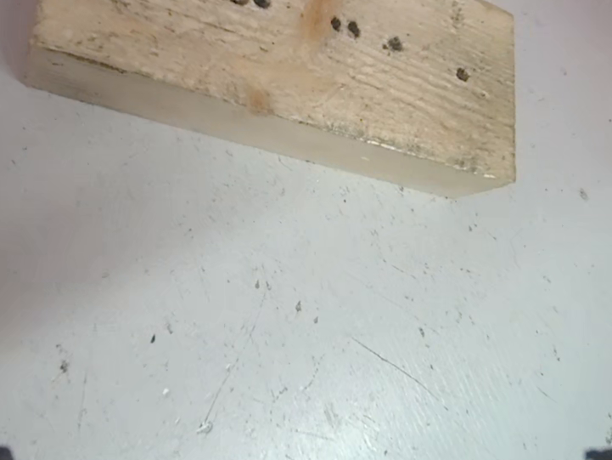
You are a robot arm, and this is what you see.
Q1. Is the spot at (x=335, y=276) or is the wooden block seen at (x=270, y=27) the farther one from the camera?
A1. the spot at (x=335, y=276)

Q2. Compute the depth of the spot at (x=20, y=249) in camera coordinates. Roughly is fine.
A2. 19 cm

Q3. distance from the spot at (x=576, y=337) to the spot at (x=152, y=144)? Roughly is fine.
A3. 24 cm

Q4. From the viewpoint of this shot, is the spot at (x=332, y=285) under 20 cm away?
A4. nope

